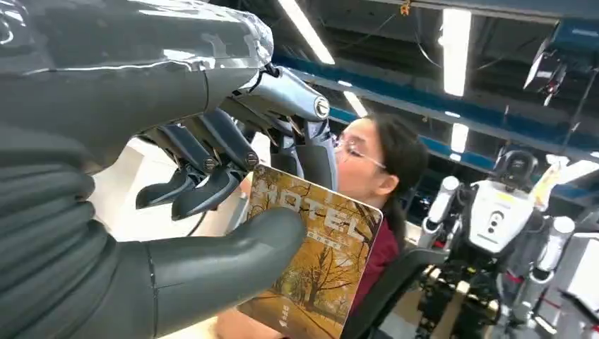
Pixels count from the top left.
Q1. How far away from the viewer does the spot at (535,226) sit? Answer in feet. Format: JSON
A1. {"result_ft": 5.5}

